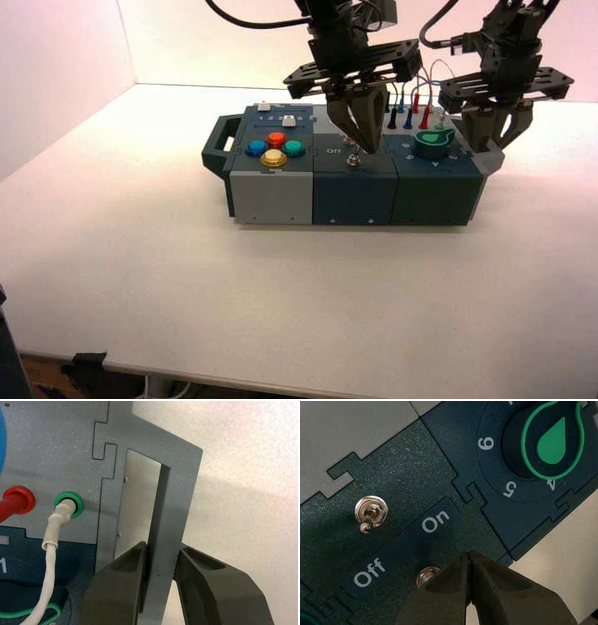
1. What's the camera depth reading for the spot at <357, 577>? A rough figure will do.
14 centimetres.
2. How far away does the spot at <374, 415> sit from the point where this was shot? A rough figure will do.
13 centimetres.
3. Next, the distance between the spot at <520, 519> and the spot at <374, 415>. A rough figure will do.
11 centimetres.
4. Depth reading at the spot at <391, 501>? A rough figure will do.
14 centimetres.
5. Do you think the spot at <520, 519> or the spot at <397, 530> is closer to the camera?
The spot at <397, 530>.
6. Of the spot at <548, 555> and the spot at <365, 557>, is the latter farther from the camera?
No.
